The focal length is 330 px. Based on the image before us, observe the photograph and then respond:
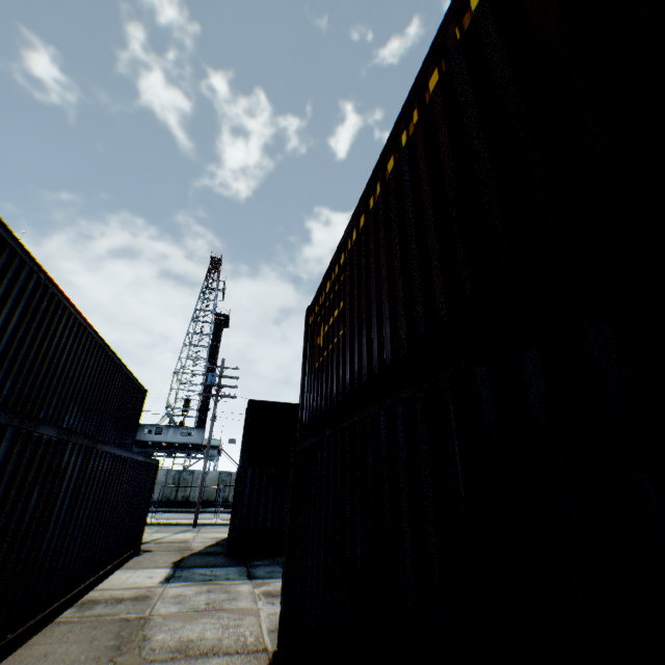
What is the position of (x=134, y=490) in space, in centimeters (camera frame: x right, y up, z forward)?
(-593, -475, 997)

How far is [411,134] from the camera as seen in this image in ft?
11.0

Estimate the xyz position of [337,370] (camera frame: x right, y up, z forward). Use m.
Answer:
(0.07, -0.54, 4.75)

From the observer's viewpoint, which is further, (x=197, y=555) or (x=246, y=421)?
(x=246, y=421)

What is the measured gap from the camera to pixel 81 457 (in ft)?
20.0

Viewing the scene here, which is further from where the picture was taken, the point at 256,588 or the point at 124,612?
the point at 256,588

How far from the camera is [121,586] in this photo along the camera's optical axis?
25.6ft

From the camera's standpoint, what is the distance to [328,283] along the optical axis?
6066 millimetres

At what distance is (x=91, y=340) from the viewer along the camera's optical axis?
9102 millimetres

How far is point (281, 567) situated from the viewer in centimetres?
998

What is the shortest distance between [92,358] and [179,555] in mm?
7282

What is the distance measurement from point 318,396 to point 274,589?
5.58m

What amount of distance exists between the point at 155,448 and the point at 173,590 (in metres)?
39.3

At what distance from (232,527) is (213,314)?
41.6m

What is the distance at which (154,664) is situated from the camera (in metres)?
4.51

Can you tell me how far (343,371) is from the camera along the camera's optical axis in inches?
175

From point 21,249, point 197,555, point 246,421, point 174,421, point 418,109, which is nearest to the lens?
point 418,109

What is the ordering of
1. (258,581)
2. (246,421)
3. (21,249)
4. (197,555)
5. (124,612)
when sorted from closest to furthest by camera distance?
(21,249)
(124,612)
(258,581)
(197,555)
(246,421)

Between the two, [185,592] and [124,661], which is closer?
[124,661]

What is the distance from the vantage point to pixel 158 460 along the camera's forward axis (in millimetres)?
12570

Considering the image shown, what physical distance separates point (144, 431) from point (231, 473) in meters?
11.0

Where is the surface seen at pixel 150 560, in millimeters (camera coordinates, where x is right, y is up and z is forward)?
(-5729, -7165, 10445)

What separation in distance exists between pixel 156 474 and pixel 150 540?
3916 mm
